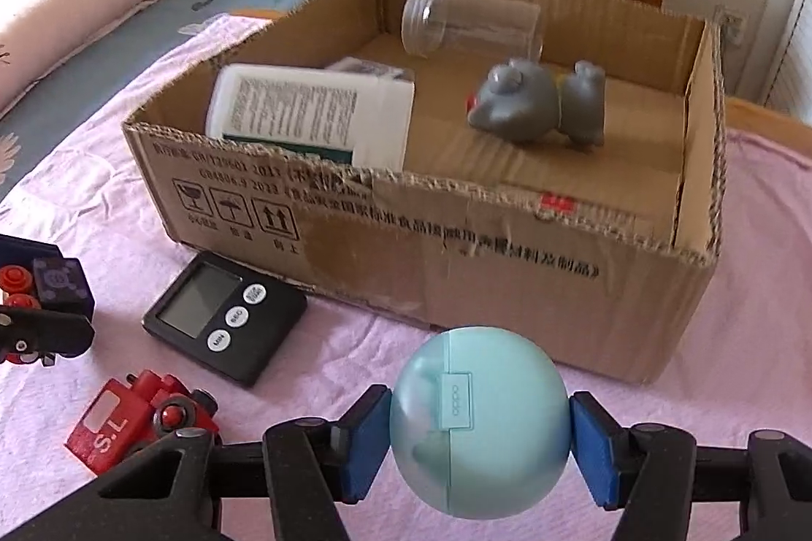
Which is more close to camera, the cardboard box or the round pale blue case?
the round pale blue case
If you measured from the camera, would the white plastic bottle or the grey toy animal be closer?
the white plastic bottle
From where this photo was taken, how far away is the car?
0.190 metres
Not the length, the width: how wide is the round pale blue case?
0.041 metres
